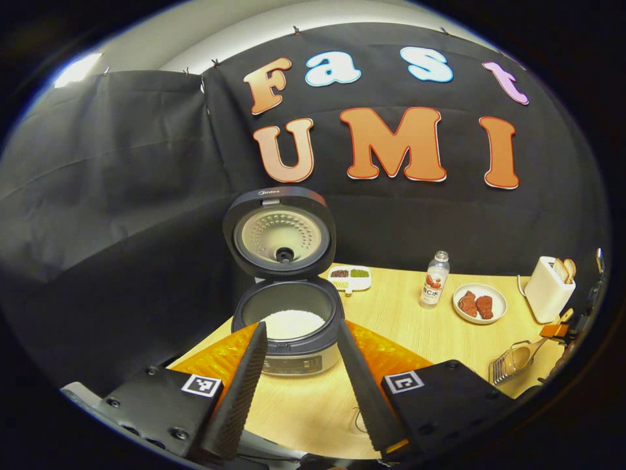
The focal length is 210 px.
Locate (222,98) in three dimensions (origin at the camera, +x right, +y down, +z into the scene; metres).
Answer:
(-0.517, -0.934, 0.908)

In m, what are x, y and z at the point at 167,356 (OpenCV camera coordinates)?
(-0.663, 0.645, 0.628)

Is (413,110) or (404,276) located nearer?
(413,110)

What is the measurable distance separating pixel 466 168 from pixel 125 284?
4.255 feet

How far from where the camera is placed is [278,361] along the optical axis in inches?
11.80

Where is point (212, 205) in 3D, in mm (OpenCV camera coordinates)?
(-509, -170, 961)

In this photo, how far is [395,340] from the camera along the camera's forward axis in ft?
1.402

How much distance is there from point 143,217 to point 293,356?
75.7 centimetres

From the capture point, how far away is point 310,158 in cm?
81.6

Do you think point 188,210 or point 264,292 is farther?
point 188,210

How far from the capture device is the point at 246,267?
0.475 meters

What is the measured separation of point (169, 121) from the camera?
70.4 centimetres

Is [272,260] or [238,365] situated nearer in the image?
[238,365]

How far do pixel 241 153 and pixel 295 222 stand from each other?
857mm

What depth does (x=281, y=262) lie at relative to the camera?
47.2 cm

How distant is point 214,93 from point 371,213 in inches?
48.03

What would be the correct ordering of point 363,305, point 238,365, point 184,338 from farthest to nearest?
point 184,338 → point 363,305 → point 238,365

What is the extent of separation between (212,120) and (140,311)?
3.952 ft

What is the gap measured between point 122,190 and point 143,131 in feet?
1.115

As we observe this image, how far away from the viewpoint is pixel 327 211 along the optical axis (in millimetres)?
373

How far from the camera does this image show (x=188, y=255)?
0.822 meters

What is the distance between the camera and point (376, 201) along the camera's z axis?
0.739 metres

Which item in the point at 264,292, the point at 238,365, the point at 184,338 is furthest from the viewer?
the point at 184,338
